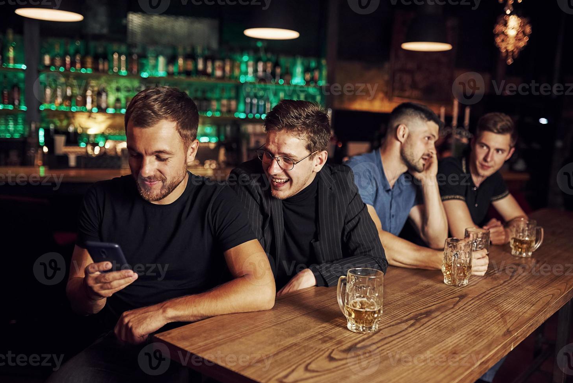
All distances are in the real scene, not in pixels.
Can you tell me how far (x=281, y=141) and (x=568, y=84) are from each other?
7208 millimetres

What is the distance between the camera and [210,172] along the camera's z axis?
15.5 feet

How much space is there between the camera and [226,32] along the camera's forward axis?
5.87 metres

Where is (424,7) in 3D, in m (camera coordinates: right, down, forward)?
(1.55, -2.08, 5.78)

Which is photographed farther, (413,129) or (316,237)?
(413,129)

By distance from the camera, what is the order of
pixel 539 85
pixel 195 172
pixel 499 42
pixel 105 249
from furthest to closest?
pixel 539 85 → pixel 499 42 → pixel 195 172 → pixel 105 249

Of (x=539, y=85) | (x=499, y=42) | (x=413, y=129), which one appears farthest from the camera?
(x=539, y=85)

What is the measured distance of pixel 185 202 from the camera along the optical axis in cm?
178

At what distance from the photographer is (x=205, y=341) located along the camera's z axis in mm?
1226

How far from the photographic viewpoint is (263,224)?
6.51 feet

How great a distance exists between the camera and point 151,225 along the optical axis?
1.74 meters

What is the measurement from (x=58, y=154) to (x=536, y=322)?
420 cm

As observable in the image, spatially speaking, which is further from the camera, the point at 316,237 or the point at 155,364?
the point at 316,237

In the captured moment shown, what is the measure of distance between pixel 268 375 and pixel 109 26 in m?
5.16

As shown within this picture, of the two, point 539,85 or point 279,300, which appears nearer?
point 279,300

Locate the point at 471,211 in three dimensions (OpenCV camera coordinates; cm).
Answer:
(109, 12, 303)

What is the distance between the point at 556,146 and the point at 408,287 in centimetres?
641

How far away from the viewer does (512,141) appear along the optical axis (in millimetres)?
2996

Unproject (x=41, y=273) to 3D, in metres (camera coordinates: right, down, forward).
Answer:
(-1.23, 0.41, 2.56)

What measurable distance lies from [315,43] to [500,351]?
17.7 feet

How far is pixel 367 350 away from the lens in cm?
122

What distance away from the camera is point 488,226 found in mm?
2541

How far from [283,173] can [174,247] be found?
47 cm
